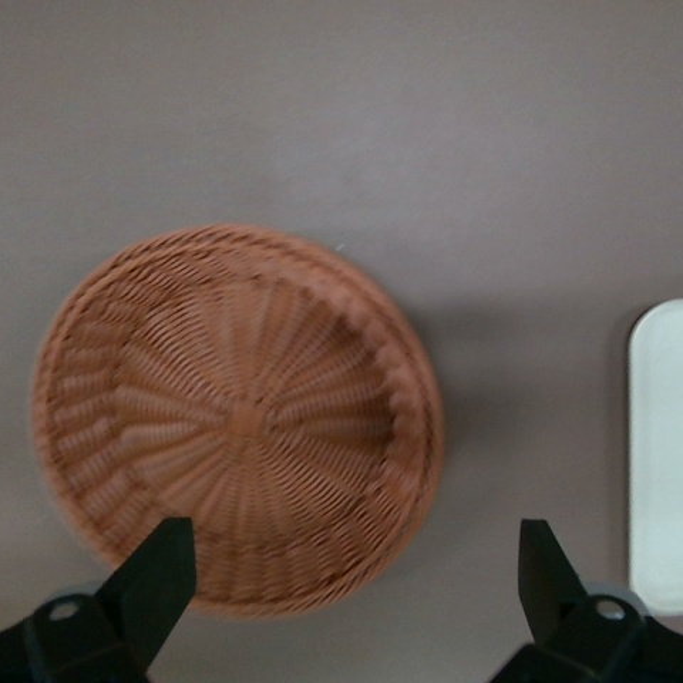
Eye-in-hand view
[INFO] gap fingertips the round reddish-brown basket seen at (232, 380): 286 mm.
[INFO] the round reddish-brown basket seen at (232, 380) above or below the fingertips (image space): Above.
